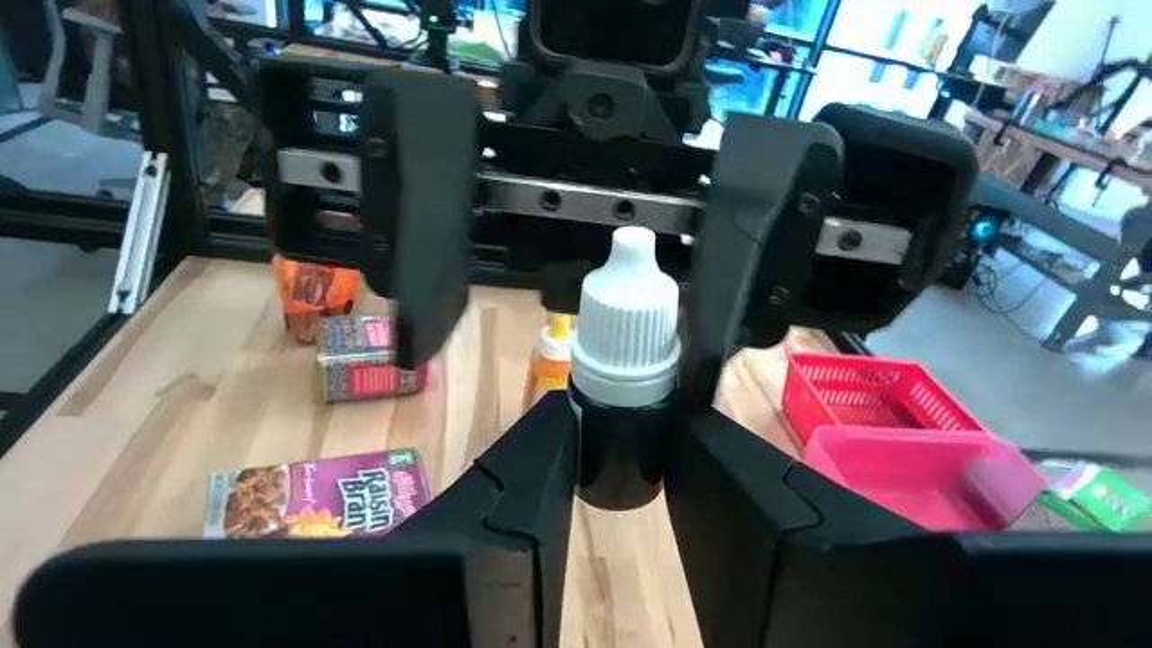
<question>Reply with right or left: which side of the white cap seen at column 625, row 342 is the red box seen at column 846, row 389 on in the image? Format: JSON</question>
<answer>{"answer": "right"}</answer>
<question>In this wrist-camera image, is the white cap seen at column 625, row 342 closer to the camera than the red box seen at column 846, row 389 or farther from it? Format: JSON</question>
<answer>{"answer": "closer"}</answer>
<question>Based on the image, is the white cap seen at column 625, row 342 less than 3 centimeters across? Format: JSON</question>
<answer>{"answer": true}</answer>
